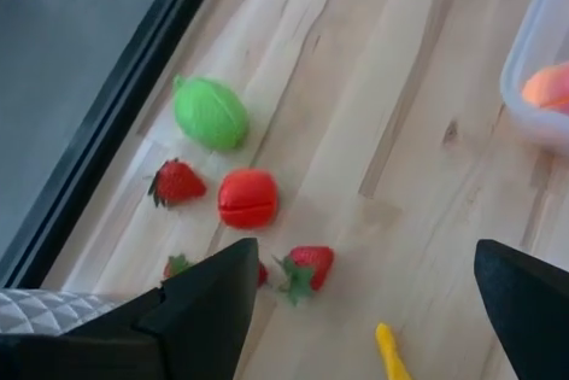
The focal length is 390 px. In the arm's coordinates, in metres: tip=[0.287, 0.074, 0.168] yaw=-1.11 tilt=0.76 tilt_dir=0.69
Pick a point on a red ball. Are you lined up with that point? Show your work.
Red ball: at (248, 198)
Where the gripper would land if lowered straight down: (403, 308)
Error right in the image ≈ -0.099 m
Error up in the image ≈ 0.073 m
Image right, in the arm's axes = (cos(yaw), sin(yaw)) = (cos(-1.11), sin(-1.11)) = (0.445, -0.896)
Image up, in the arm's axes = (-sin(yaw), cos(yaw)) = (0.896, 0.445)
Move = error right × image right + error up × image up = -0.099 × (0.445, -0.896) + 0.073 × (0.896, 0.445) = (0.021, 0.121) m
Goal = tip + move = (0.287, 0.074) + (0.021, 0.121) = (0.308, 0.195) m
Length of the move = √(0.021² + 0.121²) = 0.123 m
Lined up (within 0.02 m)? 0.123 ≥ 0.02, so no
